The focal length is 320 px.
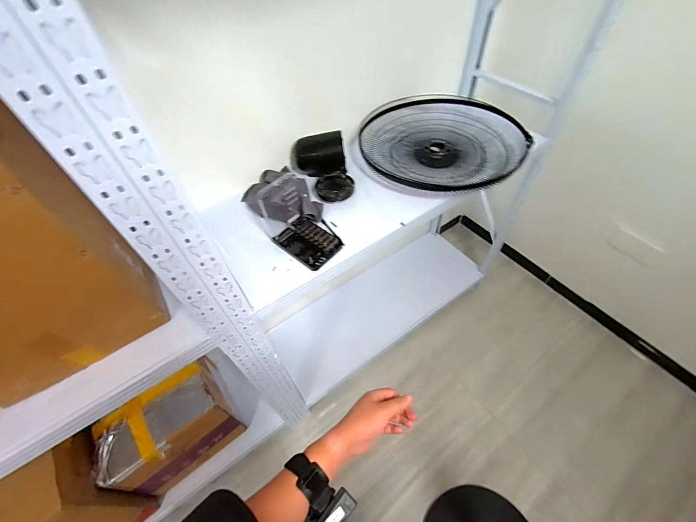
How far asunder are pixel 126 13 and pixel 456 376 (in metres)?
1.578

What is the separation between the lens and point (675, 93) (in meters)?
1.218

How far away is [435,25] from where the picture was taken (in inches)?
45.28

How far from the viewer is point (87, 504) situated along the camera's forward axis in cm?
89.3

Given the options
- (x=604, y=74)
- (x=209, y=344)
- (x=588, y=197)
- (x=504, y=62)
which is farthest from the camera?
(x=588, y=197)

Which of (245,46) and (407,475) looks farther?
(407,475)

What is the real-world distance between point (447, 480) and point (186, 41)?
160.2cm

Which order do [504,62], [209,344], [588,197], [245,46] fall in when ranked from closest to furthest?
1. [209,344]
2. [245,46]
3. [504,62]
4. [588,197]

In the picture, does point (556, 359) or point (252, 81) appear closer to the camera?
point (252, 81)

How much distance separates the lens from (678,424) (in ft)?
4.136

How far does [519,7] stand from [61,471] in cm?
197.9

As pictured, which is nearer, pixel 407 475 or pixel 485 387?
pixel 407 475

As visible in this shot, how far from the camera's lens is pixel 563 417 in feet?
4.321

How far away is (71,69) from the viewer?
12.44 inches

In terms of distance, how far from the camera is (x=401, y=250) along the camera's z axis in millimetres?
1772

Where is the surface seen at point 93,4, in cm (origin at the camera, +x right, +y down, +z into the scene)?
(-41.1, -41.4, 51.9)

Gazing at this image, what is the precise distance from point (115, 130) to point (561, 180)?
6.522ft

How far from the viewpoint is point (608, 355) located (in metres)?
1.483

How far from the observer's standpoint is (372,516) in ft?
4.018

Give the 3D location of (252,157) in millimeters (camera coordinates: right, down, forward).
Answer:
(-277, -301, 931)

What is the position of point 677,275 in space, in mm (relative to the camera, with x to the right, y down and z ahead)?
(1439, 65, 1403)

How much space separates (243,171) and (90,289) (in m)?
0.509

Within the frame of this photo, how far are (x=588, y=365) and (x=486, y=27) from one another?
1.480 metres
